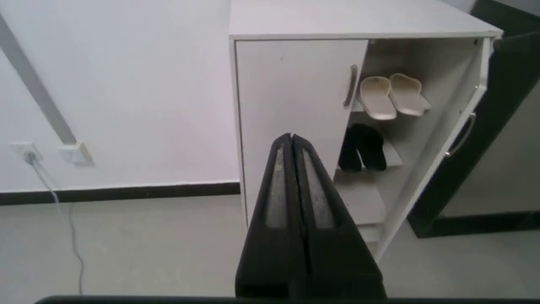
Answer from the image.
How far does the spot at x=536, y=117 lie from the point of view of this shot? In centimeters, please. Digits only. 77.9
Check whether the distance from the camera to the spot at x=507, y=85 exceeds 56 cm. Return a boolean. true
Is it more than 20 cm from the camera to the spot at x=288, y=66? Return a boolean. true
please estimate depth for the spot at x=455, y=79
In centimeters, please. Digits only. 68.8
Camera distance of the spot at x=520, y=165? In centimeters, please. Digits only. 93.7
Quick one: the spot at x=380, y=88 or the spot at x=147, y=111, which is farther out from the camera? spot at x=147, y=111
